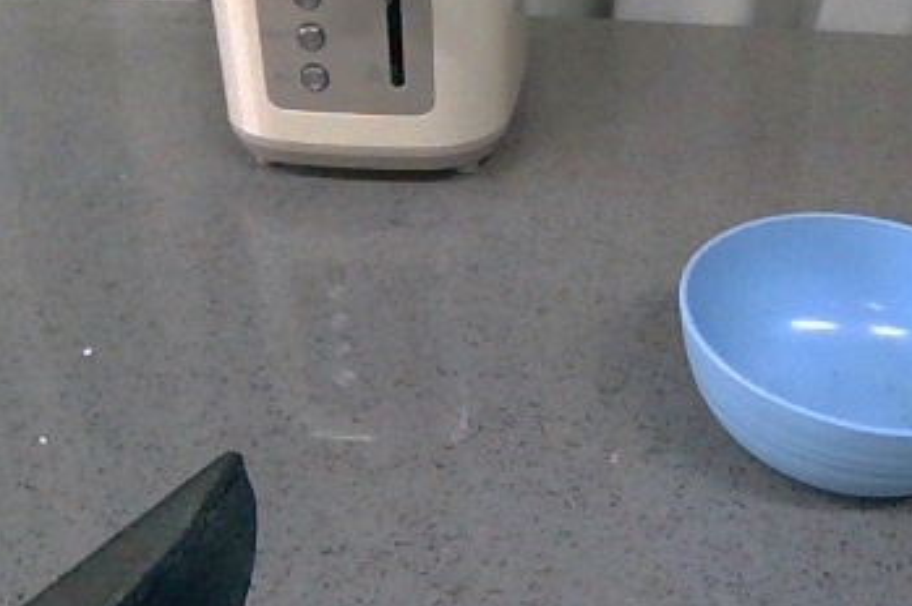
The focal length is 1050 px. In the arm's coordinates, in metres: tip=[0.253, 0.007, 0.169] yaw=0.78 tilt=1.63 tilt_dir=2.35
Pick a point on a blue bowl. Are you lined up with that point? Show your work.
Blue bowl: pixel (871, 356)
Where the gripper would land, going straight down: below the image
Error right in the image ≈ 0.111 m
Error up in the image ≈ 0.270 m
Image right, in the arm's axes = (cos(yaw), sin(yaw)) = (cos(0.78), sin(0.78)) = (0.711, 0.703)
Image up, in the arm's axes = (-sin(yaw), cos(yaw)) = (-0.703, 0.711)
Move = error right × image right + error up × image up = 0.111 × (0.711, 0.703) + 0.270 × (-0.703, 0.711) = (-0.111, 0.270) m
New position = tip + move = (0.253, 0.007) + (-0.111, 0.270) = (0.142, 0.277) m
Length of the move = √((-0.111)² + 0.270²) = 0.292 m
Lined up (within 0.02 m)? 0.292 ≥ 0.02, so no
